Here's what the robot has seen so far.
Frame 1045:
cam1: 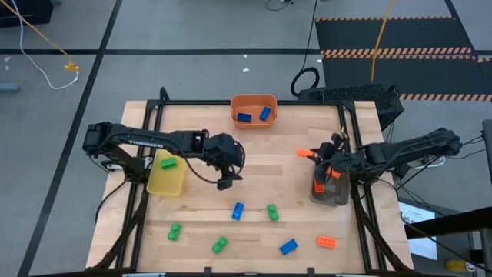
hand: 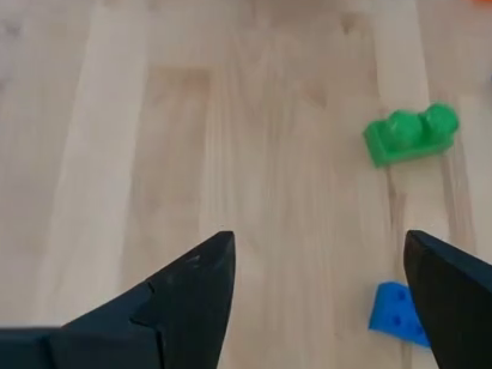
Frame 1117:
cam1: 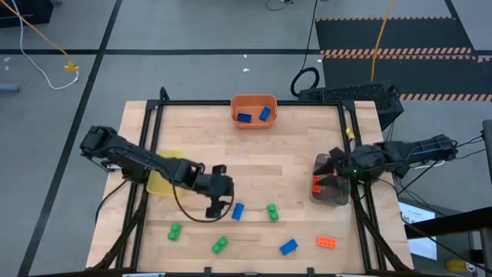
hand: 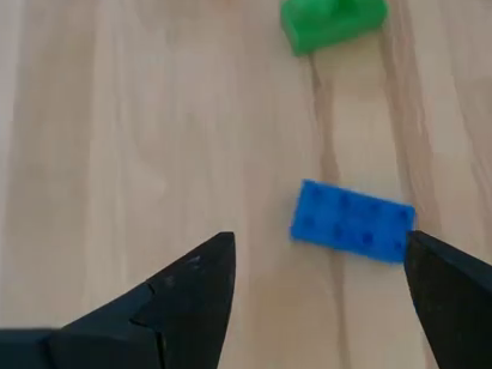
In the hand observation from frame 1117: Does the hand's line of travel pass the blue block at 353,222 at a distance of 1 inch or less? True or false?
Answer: false
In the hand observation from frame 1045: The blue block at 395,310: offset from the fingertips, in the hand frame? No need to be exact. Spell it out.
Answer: right two inches / down four inches / forward four inches
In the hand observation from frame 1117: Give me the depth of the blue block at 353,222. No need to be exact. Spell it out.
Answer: eight inches
